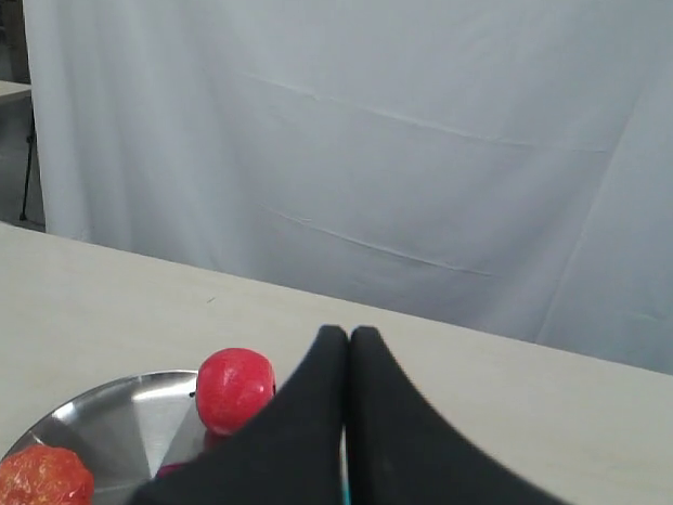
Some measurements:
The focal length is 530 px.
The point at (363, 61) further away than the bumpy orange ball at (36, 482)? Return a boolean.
true
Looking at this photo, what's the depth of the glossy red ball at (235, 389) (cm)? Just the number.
51.1
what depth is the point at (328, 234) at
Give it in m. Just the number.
1.102
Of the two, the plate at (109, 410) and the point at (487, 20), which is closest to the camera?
plate at (109, 410)
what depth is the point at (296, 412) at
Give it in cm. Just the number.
8.0
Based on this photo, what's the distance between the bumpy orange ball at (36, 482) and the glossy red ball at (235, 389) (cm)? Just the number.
17.0
